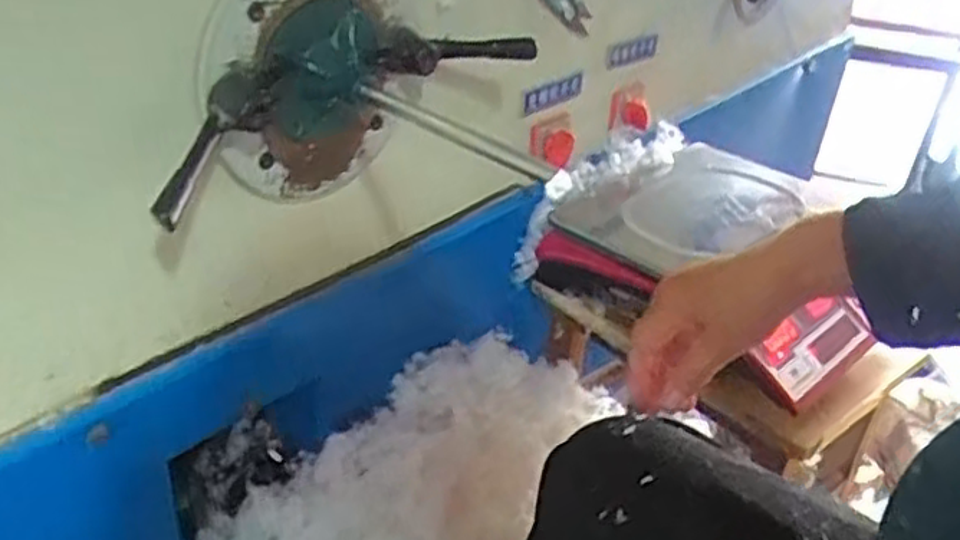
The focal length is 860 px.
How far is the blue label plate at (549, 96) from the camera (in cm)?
90.2
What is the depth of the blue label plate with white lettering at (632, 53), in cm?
98.9
